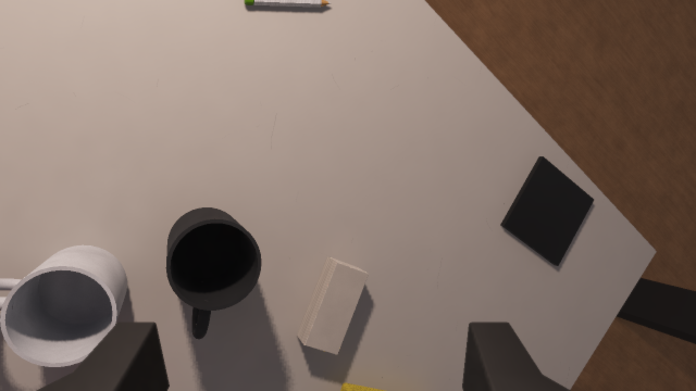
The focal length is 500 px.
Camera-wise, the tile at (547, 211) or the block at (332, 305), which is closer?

The block is nearer the lens.

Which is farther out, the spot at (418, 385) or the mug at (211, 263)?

The spot at (418, 385) is the more distant one.

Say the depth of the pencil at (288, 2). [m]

0.490 metres, roughly.

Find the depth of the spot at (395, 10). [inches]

I'd say 21.2 inches.

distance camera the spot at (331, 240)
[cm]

Maybe 53.0 centimetres.

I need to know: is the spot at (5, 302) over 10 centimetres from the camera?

Yes.

